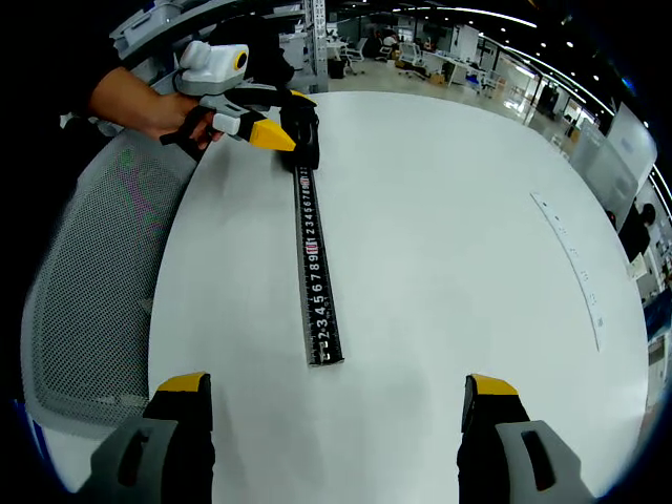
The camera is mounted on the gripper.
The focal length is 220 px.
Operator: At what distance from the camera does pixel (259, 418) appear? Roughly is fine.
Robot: 14 centimeters
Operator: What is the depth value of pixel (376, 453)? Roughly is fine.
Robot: 12 centimeters
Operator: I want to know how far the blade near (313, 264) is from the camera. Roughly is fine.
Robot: 19 centimeters
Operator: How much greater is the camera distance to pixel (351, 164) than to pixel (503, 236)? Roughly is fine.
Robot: 5 centimeters
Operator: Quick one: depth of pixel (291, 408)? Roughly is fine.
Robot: 14 centimeters
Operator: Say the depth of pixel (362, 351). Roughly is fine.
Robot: 16 centimeters
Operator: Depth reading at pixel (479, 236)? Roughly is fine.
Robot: 21 centimeters
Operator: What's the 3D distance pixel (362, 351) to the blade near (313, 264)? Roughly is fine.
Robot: 8 centimeters
